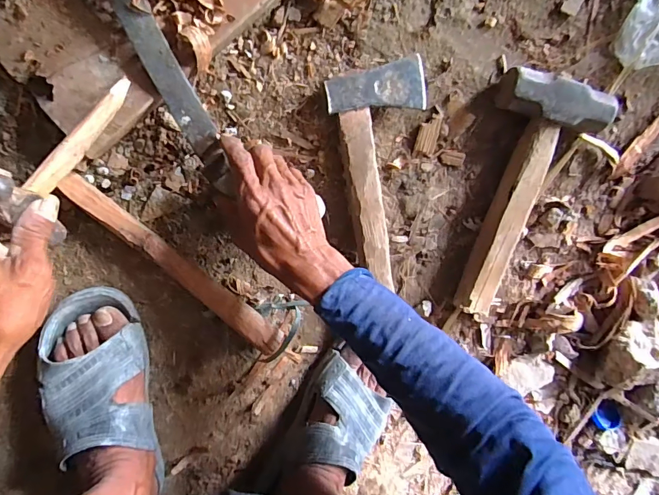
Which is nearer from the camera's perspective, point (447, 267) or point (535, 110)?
point (535, 110)

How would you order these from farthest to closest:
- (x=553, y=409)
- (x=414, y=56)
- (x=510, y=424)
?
(x=553, y=409)
(x=414, y=56)
(x=510, y=424)

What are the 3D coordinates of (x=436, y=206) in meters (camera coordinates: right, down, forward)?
(0.124, -0.049, 0.488)

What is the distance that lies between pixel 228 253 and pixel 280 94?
180 mm

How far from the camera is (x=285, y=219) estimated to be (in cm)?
36.9

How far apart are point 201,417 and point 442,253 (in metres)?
0.352

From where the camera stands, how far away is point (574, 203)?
1.720 feet

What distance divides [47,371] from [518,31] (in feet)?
1.999

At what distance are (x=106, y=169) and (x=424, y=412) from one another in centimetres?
38.1

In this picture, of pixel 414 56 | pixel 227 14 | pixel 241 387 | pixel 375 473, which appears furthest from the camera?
pixel 375 473

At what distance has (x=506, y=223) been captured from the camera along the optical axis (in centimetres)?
47.8

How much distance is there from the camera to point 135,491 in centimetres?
39.0

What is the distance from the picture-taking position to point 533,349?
1.898 feet

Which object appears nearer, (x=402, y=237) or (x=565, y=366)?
(x=402, y=237)

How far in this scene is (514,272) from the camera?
542 millimetres

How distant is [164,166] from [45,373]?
242 mm

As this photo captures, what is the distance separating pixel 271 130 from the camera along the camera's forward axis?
1.430 feet

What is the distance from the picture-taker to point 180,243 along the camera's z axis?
1.457 feet

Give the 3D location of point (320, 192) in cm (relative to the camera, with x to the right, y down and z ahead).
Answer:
(-1.1, -6.2, 45.9)

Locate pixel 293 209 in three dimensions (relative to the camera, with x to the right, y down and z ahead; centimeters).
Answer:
(-3.4, -3.5, 37.5)

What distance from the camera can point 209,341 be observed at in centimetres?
47.0

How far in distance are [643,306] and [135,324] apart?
638mm

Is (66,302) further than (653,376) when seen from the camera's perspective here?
No
